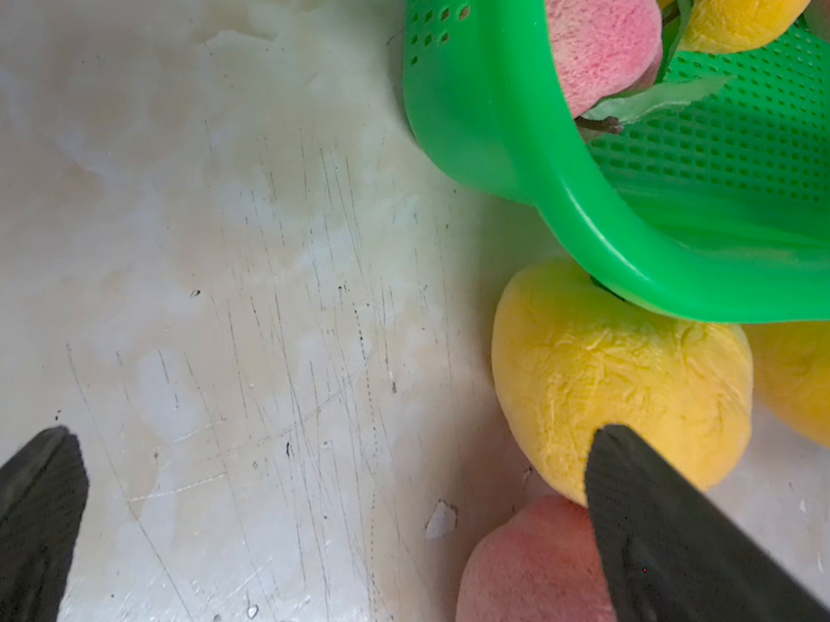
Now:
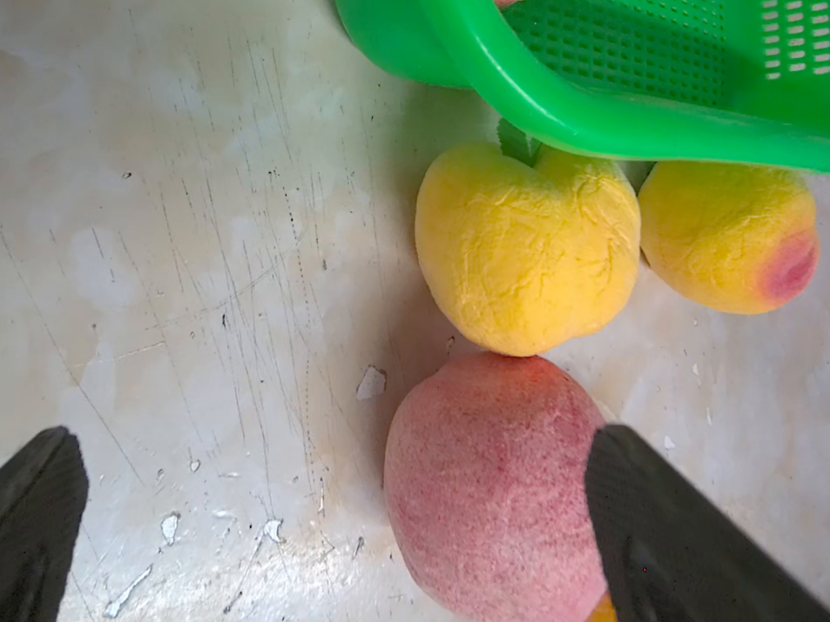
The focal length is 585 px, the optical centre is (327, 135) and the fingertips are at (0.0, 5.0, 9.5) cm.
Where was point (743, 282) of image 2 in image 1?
out of view
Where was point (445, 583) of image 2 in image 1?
out of view
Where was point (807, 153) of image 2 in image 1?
out of view
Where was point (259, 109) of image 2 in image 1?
[330, 220]
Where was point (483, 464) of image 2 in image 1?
out of view
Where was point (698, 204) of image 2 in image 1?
[810, 332]
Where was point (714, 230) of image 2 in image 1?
out of view
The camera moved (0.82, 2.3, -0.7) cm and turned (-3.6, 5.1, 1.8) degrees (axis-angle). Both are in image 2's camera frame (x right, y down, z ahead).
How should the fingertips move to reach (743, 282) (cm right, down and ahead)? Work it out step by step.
Match in image 1: out of view, so can't triangulate
Estimated depth ≈ 25.9 cm
Right of the camera ≈ 18.4 cm
Down from the camera ≈ 6.1 cm
Offset = (right, down, depth) − fingertips = (18.4, 6.1, 25.9) − (0.0, 5.0, 9.5) = (18.4, 1.1, 16.4) cm
If I closed now, would that point be between the fingertips? no
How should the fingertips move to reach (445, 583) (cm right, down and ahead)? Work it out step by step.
Match in image 1: out of view, so can't triangulate
Estimated depth ≈ 17.4 cm
Right of the camera ≈ 3.5 cm
Down from the camera ≈ 12.5 cm
Offset = (right, down, depth) − fingertips = (3.5, 12.5, 17.4) − (0.0, 5.0, 9.5) = (3.5, 7.5, 7.9) cm
If I closed now, would that point be between the fingertips? no
